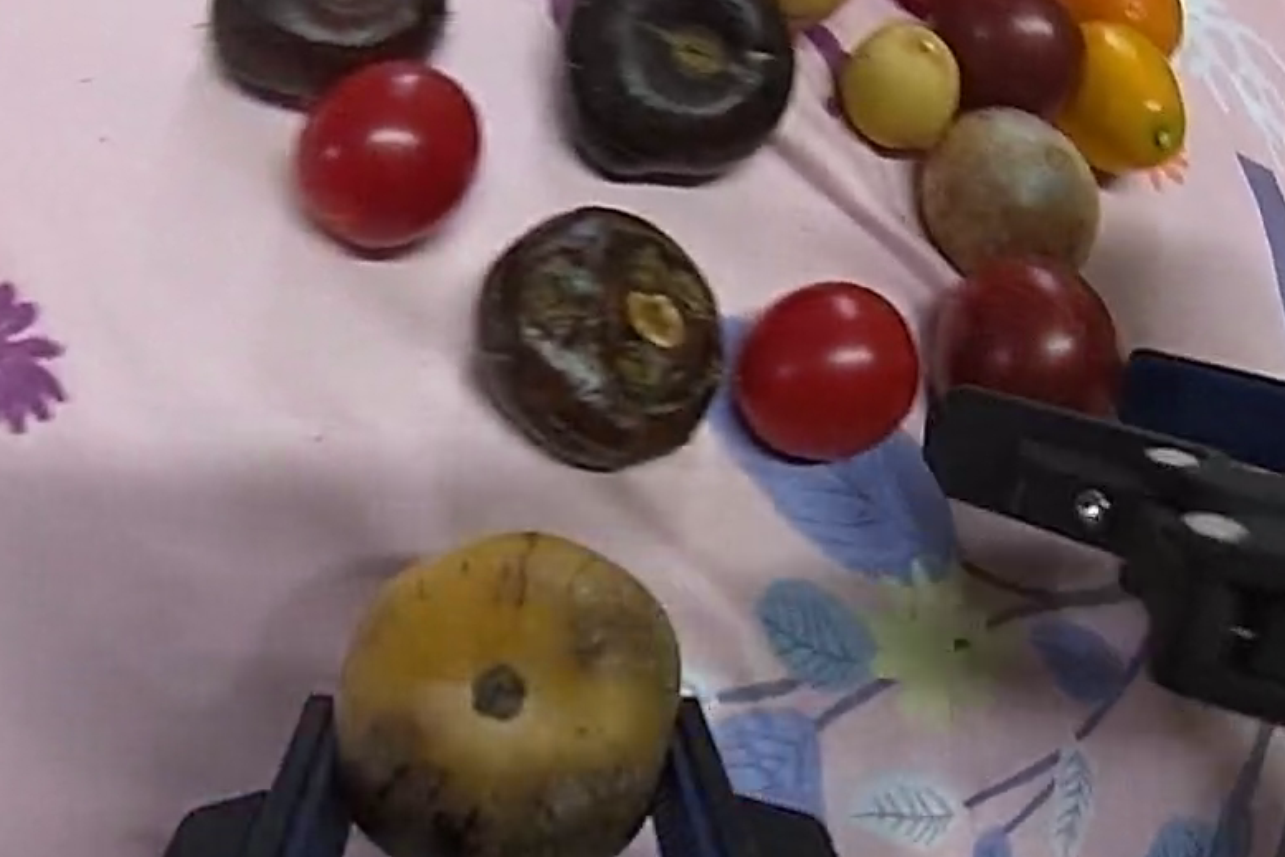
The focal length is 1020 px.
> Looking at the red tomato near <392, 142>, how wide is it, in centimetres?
3.3 cm
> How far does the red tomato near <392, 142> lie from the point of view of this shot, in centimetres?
15.5 cm
